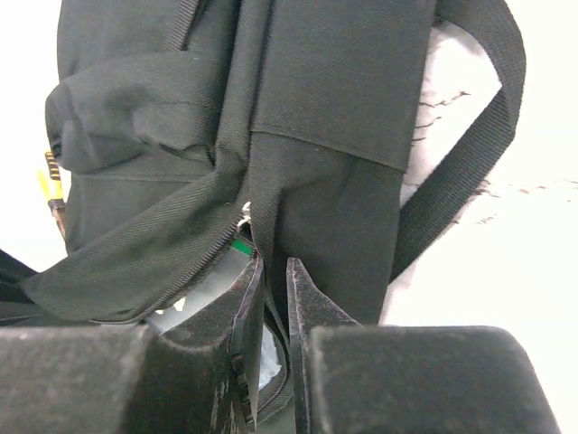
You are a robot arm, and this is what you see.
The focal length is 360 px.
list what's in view black fabric bag, black strap, gripper fingers, white surface, small yellow and dark item
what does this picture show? A close-up of a dark gripper at a partly open black bag on a white surface.
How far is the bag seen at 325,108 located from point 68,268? approximately 162 mm
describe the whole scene A black fabric bag with straps lies on a white surface with some grey markings, and its opening shows something pale with a green strip inside. Two dark gripper fingers come in from the bottom of the frame, right up against the bag. Part of a yellow and dark object shows at the left.
